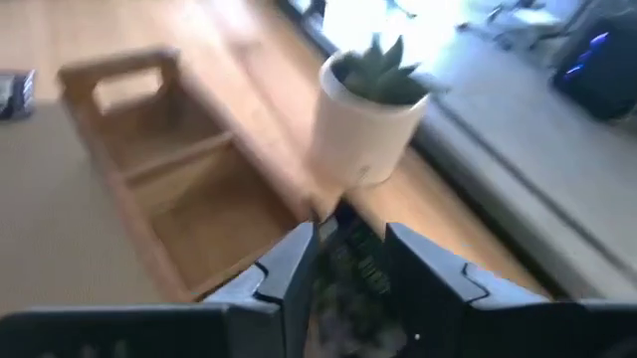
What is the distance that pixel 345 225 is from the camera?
0.215 metres

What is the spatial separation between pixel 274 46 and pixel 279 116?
5.08 inches

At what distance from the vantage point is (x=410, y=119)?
21.1 centimetres

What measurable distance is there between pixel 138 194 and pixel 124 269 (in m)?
0.045

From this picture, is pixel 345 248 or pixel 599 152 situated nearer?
pixel 345 248

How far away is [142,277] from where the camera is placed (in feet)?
0.586

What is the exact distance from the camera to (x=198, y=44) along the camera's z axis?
349 mm

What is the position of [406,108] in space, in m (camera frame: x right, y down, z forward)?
(0.053, -0.046, 0.205)

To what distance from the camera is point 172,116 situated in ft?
0.755

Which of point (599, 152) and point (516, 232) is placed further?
point (599, 152)

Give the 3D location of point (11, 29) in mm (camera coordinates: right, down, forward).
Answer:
(-306, -148, 313)

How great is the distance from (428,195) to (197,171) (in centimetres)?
17.1

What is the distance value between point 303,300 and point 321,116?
16.6cm

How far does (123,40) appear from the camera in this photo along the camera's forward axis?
33.2cm

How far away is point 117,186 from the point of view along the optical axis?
15.7 centimetres

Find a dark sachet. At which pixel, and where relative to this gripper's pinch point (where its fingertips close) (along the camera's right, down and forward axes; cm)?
(347, 261), offset (0.5, 3.1, 8.8)

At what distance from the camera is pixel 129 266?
18.2 cm

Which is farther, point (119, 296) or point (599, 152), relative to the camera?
point (599, 152)
